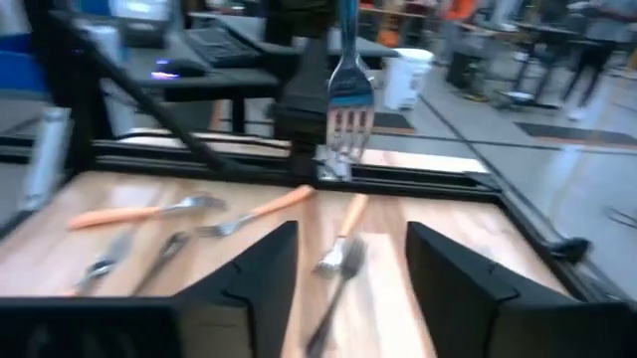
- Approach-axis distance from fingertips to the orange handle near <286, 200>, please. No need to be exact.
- Looks like 38 cm.
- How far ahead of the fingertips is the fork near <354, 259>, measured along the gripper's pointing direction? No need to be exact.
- Looks like 28 cm.
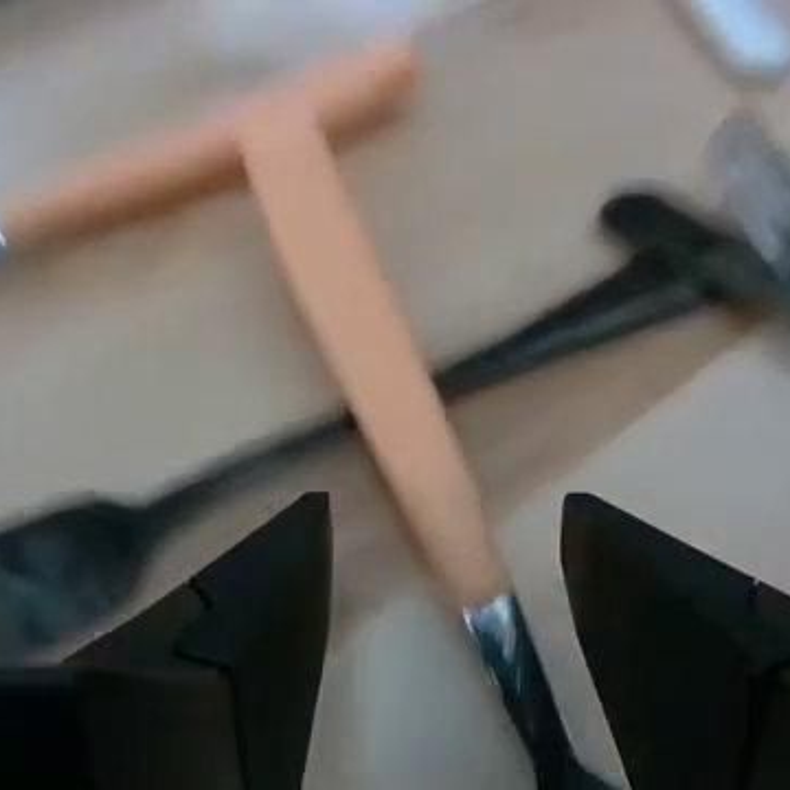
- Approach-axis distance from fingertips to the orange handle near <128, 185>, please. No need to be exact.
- Looks like 7 cm.
